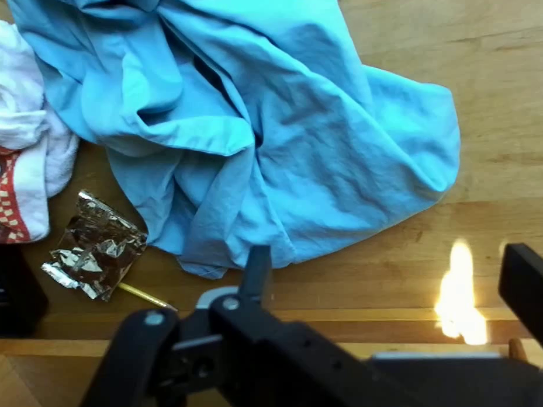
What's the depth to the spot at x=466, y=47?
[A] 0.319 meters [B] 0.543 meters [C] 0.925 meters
A
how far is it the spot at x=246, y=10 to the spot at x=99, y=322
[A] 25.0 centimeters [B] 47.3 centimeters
B
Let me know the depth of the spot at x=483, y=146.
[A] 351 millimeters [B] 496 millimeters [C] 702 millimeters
A
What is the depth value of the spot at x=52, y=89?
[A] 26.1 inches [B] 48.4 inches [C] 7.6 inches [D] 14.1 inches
D
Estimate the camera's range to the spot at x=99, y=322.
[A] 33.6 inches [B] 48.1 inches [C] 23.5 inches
C
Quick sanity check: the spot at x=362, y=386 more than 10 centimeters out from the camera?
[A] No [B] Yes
A
